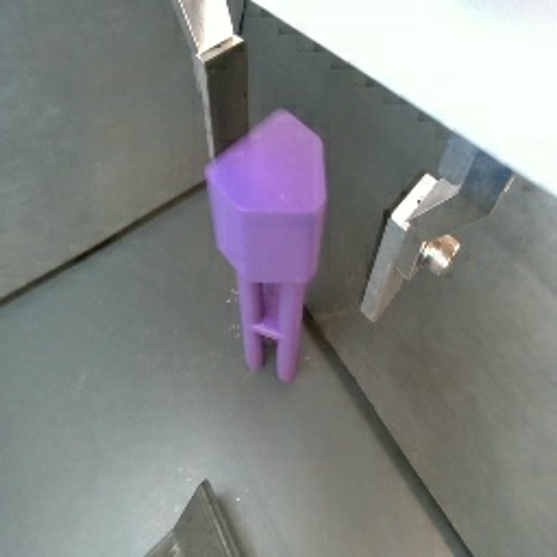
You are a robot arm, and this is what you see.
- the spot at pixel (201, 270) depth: 12 in
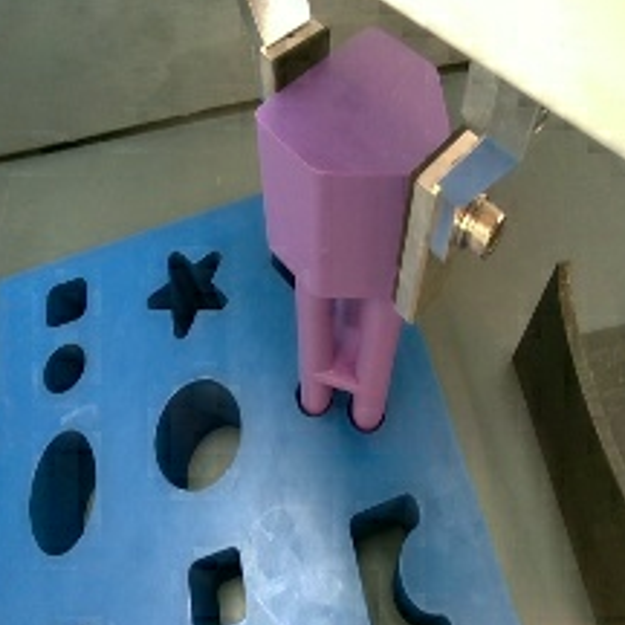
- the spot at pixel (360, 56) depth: 6 in
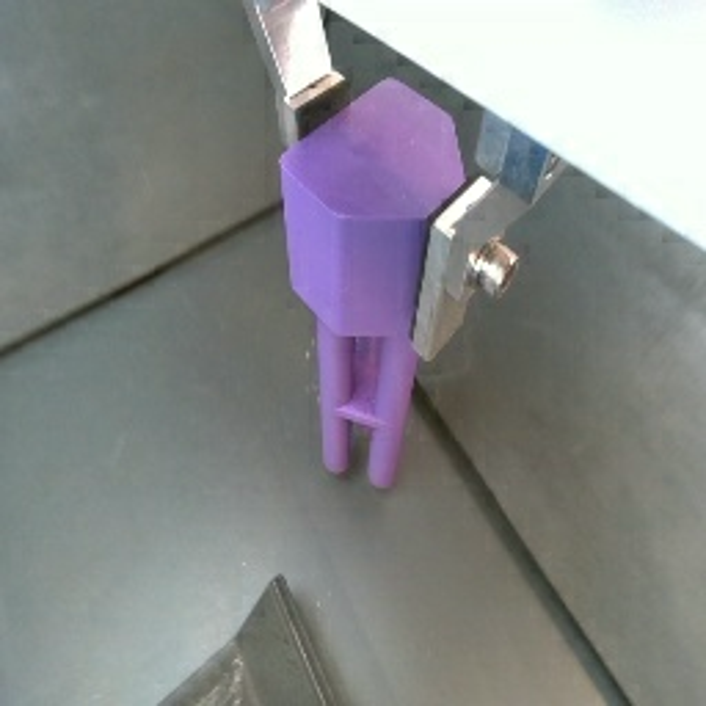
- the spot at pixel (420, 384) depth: 11 in
